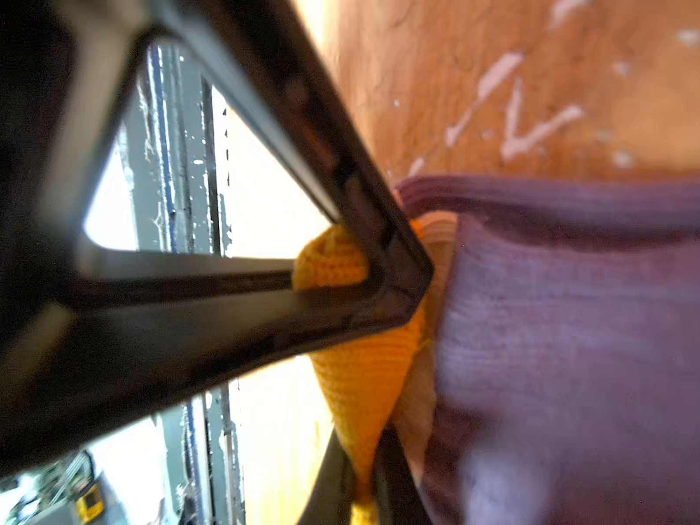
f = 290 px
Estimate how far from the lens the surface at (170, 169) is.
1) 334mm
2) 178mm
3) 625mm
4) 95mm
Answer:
2
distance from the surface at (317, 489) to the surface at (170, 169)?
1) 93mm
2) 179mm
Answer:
2
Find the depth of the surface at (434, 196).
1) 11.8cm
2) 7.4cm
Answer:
2
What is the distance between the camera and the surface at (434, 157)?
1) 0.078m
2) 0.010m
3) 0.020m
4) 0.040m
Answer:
1
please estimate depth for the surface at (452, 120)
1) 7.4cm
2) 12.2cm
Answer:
1
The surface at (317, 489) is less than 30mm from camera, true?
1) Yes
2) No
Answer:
2
